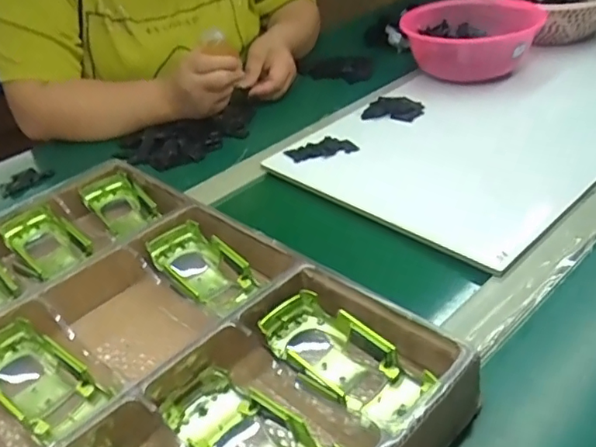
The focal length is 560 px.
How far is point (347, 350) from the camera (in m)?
0.373
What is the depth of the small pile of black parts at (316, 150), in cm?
69.0
